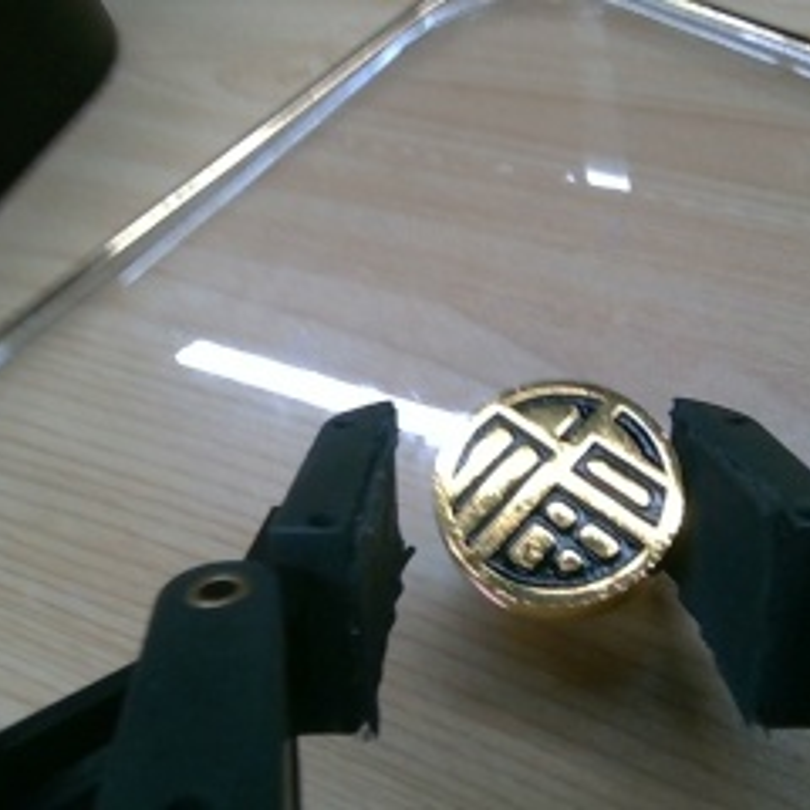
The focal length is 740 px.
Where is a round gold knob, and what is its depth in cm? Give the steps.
Position in the image: (558, 497)
Edges: (463, 566), (655, 428)
Size in pixels = sqrt((655 - 463)**2 + (566 - 428)**2) = 236 px
True size ~ 2.8 cm
Depth = focal length * true size / size in pixels = 740 * 2.8 / 236 = 8.8 cm
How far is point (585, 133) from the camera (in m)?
0.172
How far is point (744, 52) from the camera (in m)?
0.179
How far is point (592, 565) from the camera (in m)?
0.081
